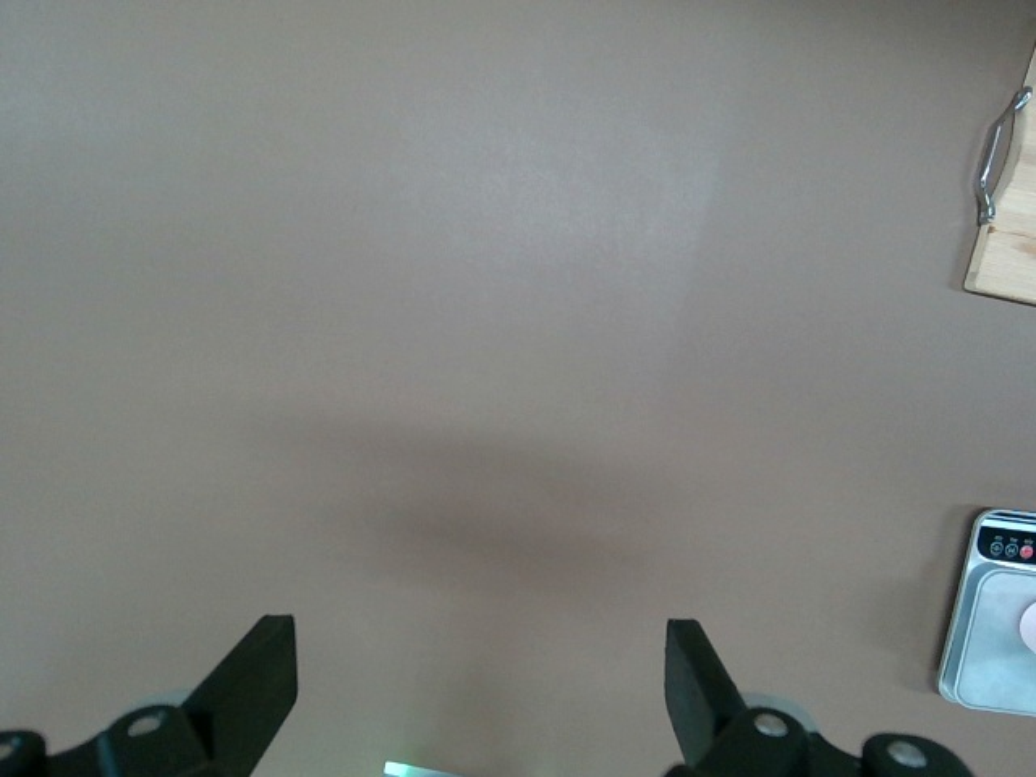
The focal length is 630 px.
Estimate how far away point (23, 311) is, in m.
0.597
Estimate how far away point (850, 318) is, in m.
0.585
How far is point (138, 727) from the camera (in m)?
0.102
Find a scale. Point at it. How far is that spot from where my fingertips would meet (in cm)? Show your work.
Where the fingertips would meet: pixel (483, 632), depth: about 16.4 cm
Scale: pixel (980, 638), depth: about 59.6 cm
Ahead = object depth - fingertip depth = 59.6 - 16.4 = 43.2 cm
Right of the fingertips: about 44.8 cm
Down from the fingertips: about 17.1 cm
Straight-line distance = sqrt(ahead^2 + right^2 + down^2) = sqrt(43.2^2 + 44.8^2 + 17.1^2) = 64.5 cm
